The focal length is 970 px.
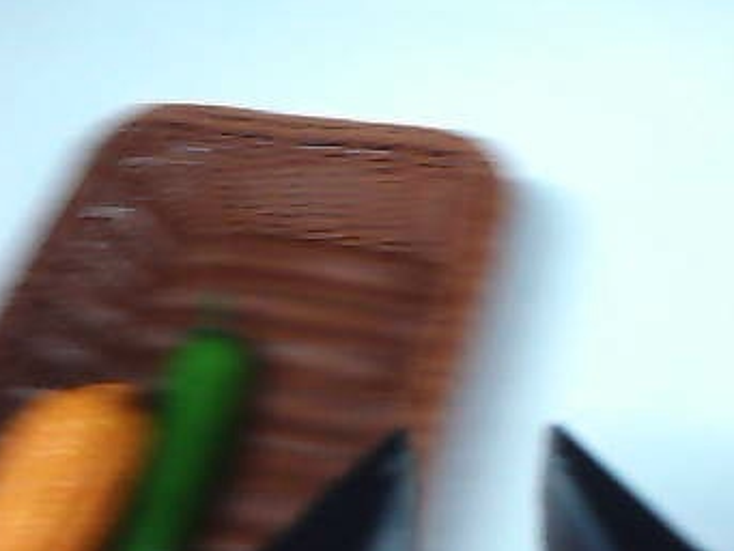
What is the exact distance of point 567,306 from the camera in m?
0.422

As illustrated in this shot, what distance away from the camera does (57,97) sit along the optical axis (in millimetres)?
565

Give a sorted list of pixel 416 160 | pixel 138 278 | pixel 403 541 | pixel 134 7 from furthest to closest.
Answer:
1. pixel 134 7
2. pixel 138 278
3. pixel 416 160
4. pixel 403 541

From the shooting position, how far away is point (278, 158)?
0.431m

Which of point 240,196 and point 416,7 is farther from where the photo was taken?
point 416,7

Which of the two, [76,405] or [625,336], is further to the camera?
[625,336]

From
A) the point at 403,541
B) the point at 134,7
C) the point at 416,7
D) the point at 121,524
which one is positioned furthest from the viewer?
the point at 134,7

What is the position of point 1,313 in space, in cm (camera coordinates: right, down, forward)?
(-14.5, 1.5, 40.9)

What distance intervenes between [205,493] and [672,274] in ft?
0.709

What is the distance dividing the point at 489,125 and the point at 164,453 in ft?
0.736

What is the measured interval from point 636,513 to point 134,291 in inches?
14.84

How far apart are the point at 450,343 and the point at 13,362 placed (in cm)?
18.2

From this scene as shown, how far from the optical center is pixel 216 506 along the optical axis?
0.393 metres

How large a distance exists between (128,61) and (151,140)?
0.468 feet

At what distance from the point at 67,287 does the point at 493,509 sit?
0.202 meters

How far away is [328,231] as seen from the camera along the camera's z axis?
448 millimetres

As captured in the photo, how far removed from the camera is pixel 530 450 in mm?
393

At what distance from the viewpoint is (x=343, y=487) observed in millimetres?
110

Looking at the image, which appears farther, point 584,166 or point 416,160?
point 584,166

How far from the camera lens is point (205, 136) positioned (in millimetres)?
439

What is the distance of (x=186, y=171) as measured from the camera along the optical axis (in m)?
0.455

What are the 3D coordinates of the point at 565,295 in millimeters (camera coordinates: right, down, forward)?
(88, 9, 425)

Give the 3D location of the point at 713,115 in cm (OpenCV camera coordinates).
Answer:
(16.8, -7.8, 45.6)
